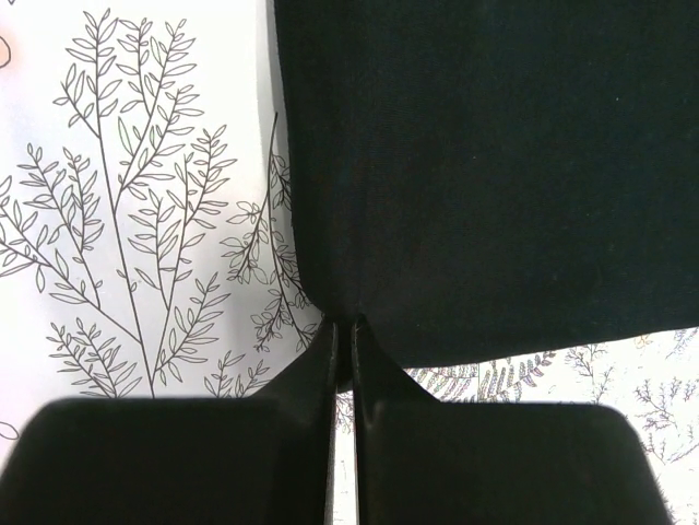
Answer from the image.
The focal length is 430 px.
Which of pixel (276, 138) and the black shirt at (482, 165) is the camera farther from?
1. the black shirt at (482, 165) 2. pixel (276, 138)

1

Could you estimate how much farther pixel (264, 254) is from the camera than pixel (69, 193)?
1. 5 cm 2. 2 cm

2

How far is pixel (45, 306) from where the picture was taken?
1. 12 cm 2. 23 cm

1

